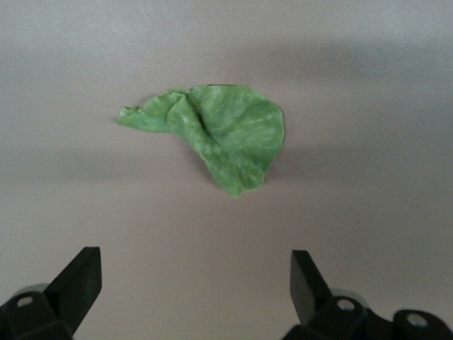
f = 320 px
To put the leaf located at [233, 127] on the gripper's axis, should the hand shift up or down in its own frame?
up
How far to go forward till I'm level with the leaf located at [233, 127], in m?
about 0.134 metres
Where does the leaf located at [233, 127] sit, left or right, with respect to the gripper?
right
